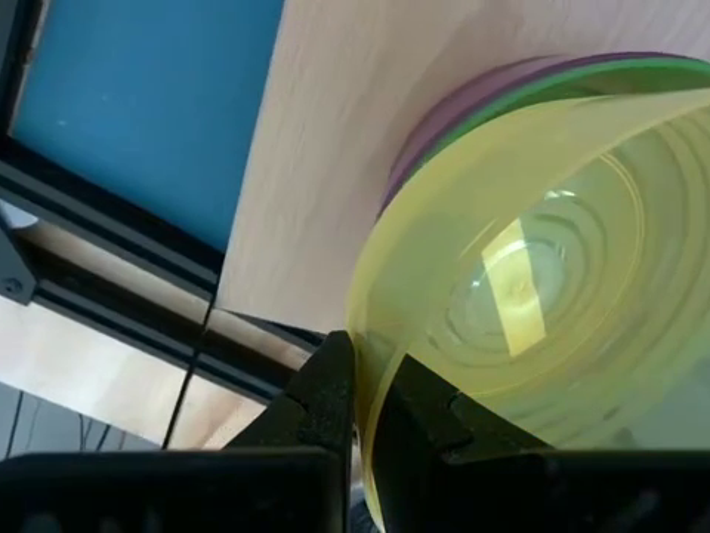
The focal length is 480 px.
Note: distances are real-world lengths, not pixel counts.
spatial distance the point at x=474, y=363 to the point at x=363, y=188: 0.071 m
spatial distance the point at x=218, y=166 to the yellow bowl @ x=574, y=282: 0.154 m
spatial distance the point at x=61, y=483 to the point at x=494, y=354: 0.137 m
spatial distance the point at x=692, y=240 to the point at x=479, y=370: 0.068 m
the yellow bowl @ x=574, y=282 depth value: 0.149 m
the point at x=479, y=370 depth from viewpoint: 0.153 m
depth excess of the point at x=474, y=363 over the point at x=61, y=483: 0.118 m
